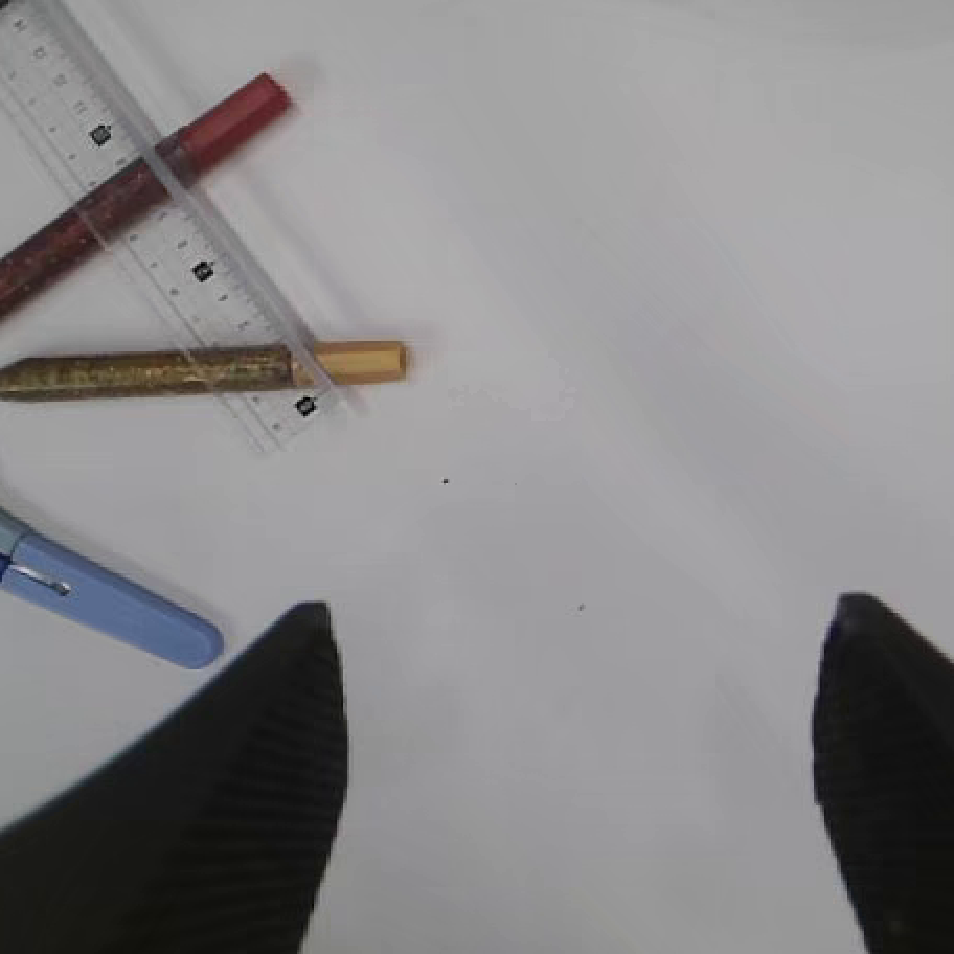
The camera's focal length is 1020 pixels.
Left or right: where is the ruler seen at x=145, y=224 relative to the jaws?
Left.
What depth would a depth sensor at the camera report for the ruler seen at x=145, y=224? [millimeters]
Around 314mm.
